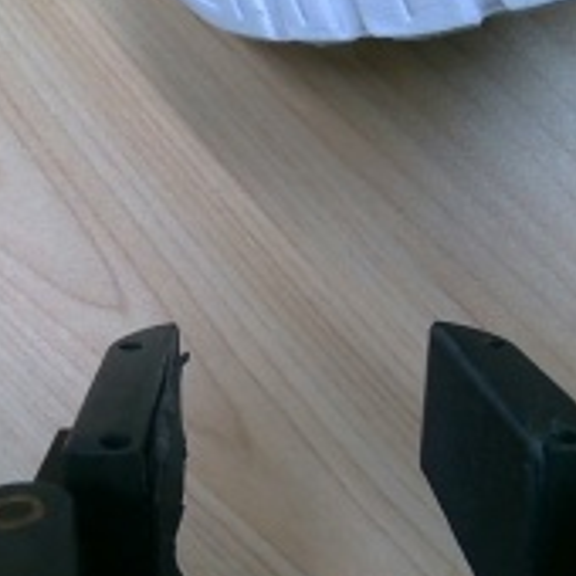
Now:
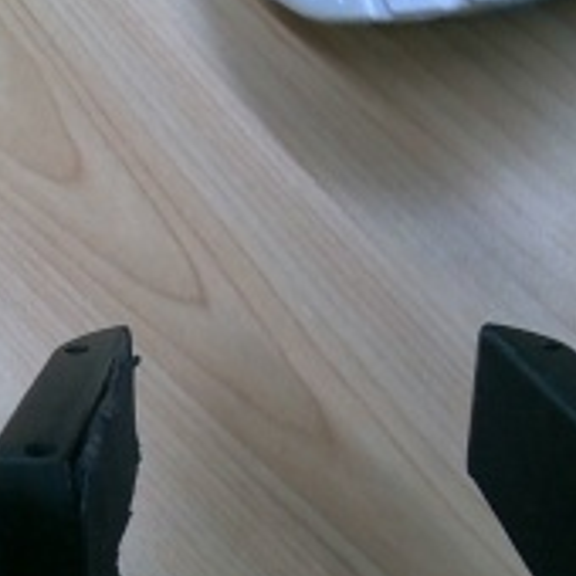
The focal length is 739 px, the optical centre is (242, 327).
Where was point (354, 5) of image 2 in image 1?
[253, 22]
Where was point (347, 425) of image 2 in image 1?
[264, 430]
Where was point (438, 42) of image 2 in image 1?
hidden
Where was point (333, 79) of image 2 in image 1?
[257, 67]
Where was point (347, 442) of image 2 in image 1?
[263, 446]
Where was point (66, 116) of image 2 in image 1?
out of view
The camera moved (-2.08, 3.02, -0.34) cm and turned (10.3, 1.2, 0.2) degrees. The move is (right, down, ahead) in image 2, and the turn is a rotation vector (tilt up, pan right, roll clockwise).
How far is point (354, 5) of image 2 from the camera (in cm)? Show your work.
In image 1: (253, 22)
Lens distortion: small
With the camera's turn undone = (253, 22) rotated by (-10.3, -1.2, -0.2) degrees = (237, 168)
Parallax in y = 168 − 5 = 163 px
Pixels from centre = 168 − 327 = -159 px
Depth = (focal length × move down − pixels from centre × move ahead) ÷ parallax = (739 × 3.02 − (-159) × (-0.34)) ÷ 163 = (2231.78 − 54.06) ÷ 163 = 2177.72 ÷ 163 = 13.4 cm
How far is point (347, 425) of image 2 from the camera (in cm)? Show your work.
In image 1: (264, 430)
Lens distortion: small
With the camera's turn undone = (264, 430) rotated by (-10.3, -1.2, -0.2) degrees = (250, 570)
Parallax in y = 570 − 425 = 145 px
Pixels from centre = 570 − 327 = 243 px
Depth = (focal length × move down − pixels from centre × move ahead) ÷ parallax = (739 × 3.02 − 243 × (-0.34)) ÷ 145 = (2231.78 − (-82.62)) ÷ 145 = 2314.4 ÷ 145 = 16.0 cm
